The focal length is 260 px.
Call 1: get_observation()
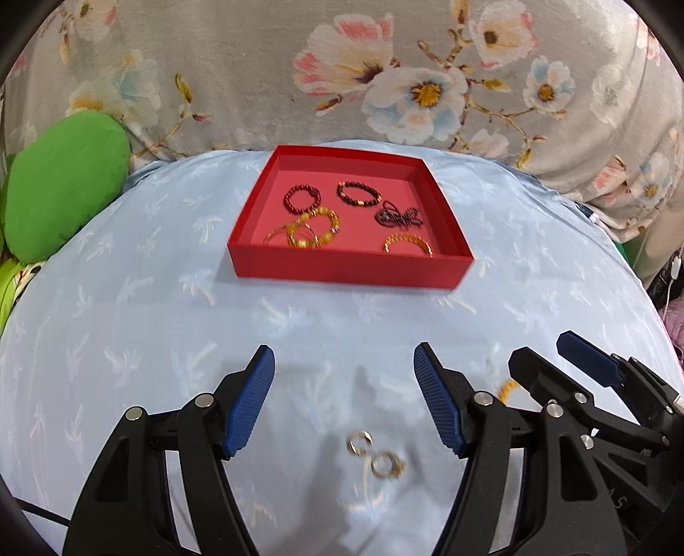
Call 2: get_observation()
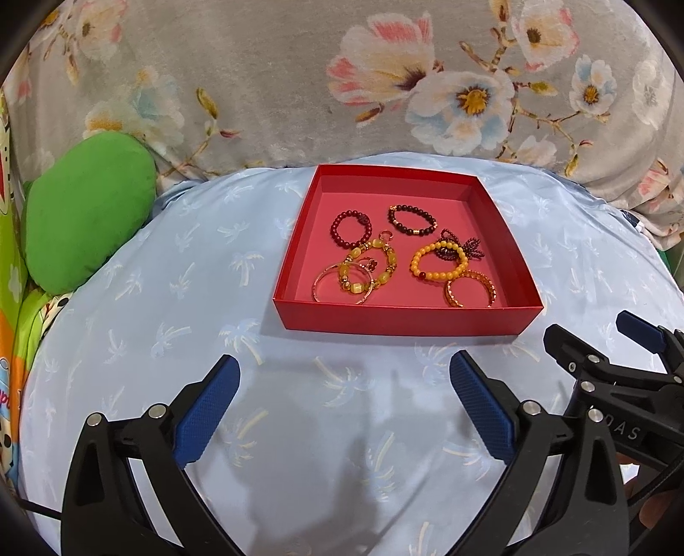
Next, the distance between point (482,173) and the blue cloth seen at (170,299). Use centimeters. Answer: Around 52.3 cm, point to point.
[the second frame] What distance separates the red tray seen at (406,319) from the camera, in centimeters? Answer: Looks like 20.9 cm.
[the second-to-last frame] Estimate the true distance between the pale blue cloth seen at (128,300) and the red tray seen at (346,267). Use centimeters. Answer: Close to 24.1 cm.
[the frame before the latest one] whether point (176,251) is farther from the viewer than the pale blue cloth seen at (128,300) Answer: yes
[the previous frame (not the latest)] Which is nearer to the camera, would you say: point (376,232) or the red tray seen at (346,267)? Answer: I'd say the red tray seen at (346,267).
